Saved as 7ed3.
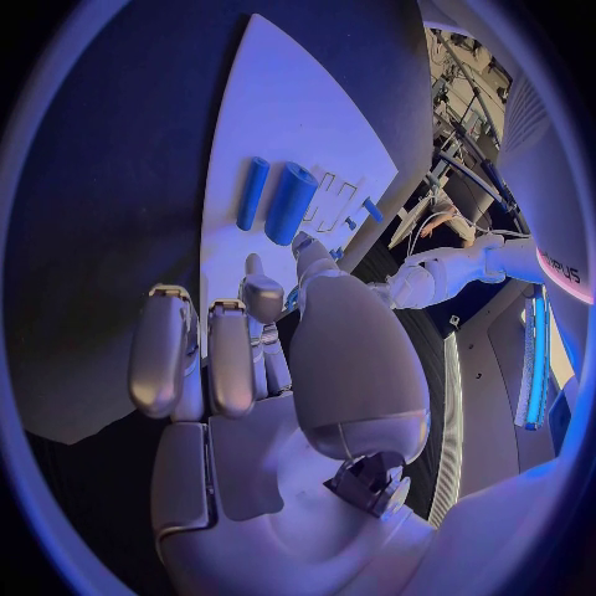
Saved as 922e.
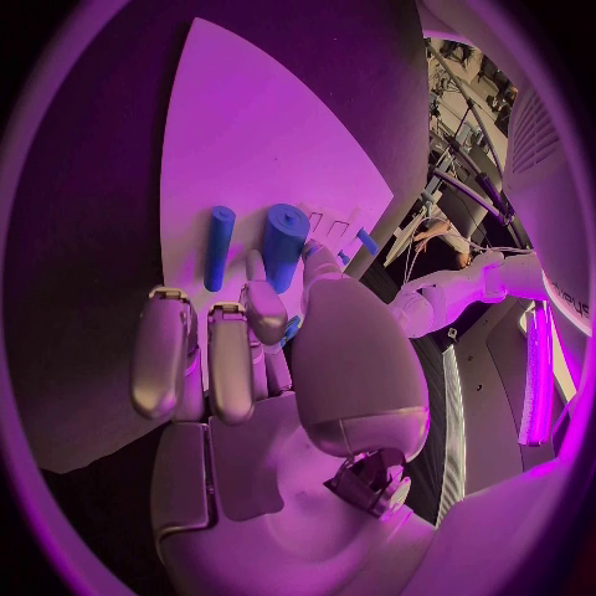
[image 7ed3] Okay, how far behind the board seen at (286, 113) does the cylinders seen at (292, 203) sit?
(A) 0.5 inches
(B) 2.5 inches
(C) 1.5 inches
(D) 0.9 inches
C
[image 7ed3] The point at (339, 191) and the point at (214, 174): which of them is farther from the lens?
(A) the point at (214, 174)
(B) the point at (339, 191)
B
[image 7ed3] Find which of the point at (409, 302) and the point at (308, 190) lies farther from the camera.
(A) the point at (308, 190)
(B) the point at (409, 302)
B
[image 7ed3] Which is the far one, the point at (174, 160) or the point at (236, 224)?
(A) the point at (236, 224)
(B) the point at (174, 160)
A
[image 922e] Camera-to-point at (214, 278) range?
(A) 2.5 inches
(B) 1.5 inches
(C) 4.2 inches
C
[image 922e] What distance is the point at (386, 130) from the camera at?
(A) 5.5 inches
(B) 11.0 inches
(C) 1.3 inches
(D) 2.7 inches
A
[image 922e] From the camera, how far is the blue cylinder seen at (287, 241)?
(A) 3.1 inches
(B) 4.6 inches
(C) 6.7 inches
B
